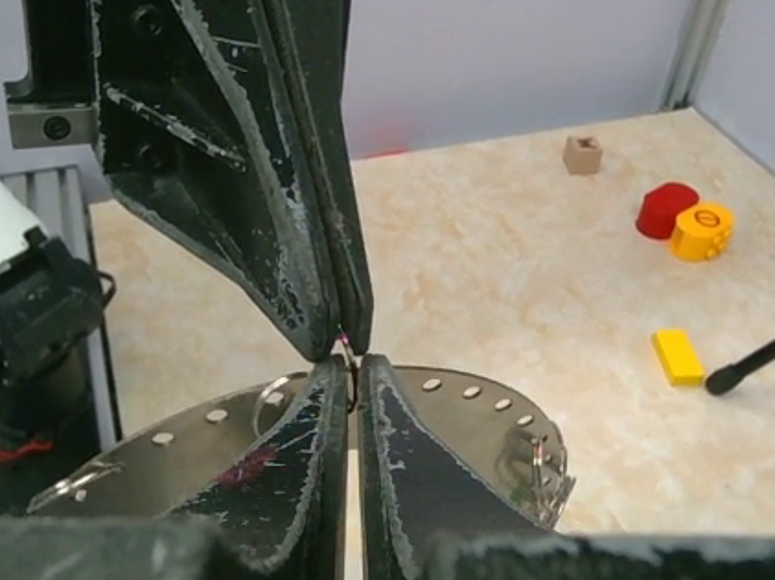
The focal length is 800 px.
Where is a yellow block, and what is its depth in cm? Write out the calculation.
Position in the image: (672, 347)
Opposite edges: (664, 330), (690, 383)
Apparent size = sqrt((690 - 664)^2 + (383 - 330)^2) = 59 px
Real size: about 4.8 cm
Depth = focal length * real size / apparent size = 800 * 4.8 / 59 = 65.1 cm
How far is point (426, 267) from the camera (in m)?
0.721
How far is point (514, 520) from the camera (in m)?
0.078
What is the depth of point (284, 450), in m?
0.098
